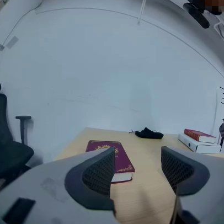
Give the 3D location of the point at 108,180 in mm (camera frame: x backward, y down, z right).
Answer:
(-82, 75, -9)

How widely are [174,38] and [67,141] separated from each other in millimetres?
1744

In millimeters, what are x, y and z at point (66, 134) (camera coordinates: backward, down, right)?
(-762, 207, -428)

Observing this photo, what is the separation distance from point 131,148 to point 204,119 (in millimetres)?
1329

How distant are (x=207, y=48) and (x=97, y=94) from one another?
2.217m

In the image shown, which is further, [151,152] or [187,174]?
[151,152]

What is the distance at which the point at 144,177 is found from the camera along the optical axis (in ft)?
0.756

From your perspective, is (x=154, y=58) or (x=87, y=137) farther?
(x=154, y=58)

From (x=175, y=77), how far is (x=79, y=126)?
1123 millimetres

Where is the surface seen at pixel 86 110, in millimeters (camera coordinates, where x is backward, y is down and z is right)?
(-745, -11, -222)

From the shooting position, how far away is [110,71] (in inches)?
28.21

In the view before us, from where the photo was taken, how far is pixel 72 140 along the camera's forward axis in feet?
2.507

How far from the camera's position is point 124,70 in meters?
0.716

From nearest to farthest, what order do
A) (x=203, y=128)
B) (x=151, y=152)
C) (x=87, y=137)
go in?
(x=151, y=152) → (x=87, y=137) → (x=203, y=128)

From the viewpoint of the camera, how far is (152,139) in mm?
592

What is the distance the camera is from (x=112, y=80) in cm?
72.5

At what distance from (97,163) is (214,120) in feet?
6.548

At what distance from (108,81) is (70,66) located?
389 mm

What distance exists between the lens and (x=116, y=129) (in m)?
0.764

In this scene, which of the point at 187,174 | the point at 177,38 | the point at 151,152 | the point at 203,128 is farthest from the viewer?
the point at 203,128

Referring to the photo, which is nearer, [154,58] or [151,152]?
[151,152]

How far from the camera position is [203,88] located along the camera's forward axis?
72.7 centimetres

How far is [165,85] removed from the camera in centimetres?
72.7
